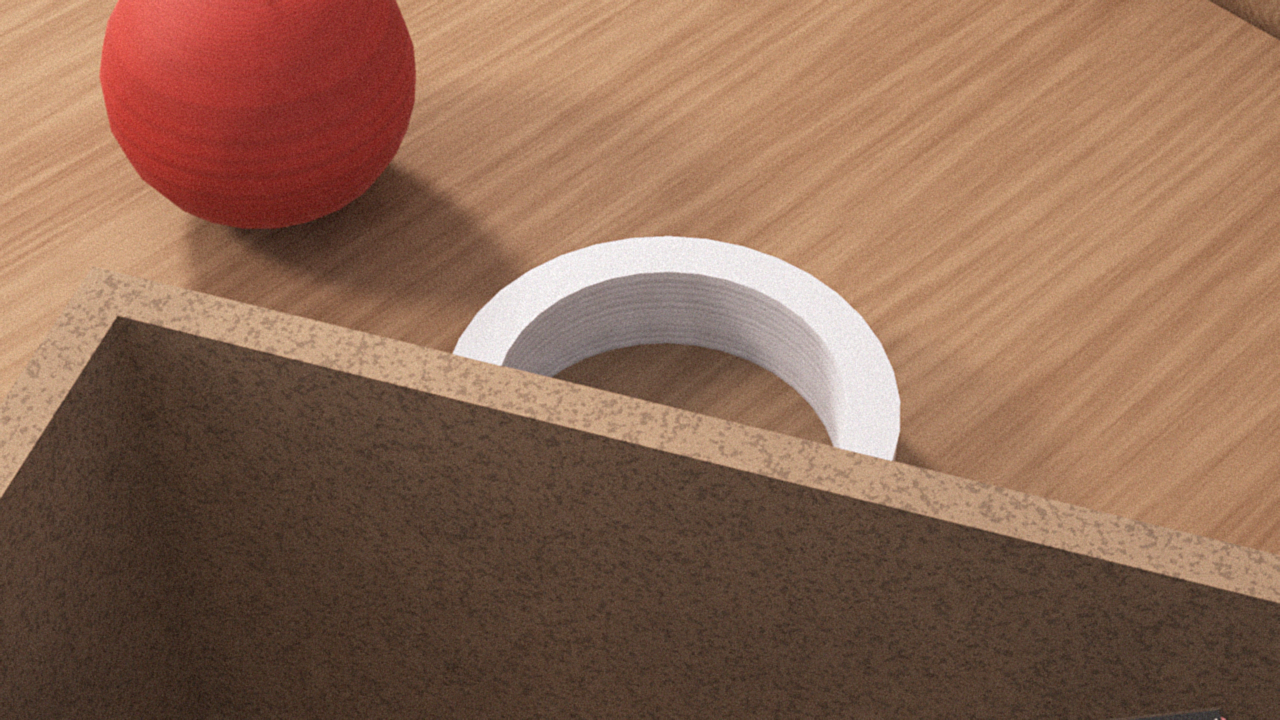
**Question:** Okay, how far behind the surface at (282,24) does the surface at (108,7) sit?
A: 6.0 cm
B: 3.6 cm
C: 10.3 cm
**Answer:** C: 10.3 cm

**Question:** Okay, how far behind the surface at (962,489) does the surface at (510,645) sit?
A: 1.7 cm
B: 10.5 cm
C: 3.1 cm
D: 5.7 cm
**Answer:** D: 5.7 cm

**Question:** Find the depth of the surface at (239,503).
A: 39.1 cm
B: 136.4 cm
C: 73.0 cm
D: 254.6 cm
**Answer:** A: 39.1 cm

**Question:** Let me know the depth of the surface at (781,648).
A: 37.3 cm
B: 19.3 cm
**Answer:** A: 37.3 cm

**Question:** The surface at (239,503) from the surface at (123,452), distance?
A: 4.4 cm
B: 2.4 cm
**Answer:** B: 2.4 cm

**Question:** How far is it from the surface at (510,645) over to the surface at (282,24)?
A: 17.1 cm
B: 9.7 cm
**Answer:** A: 17.1 cm

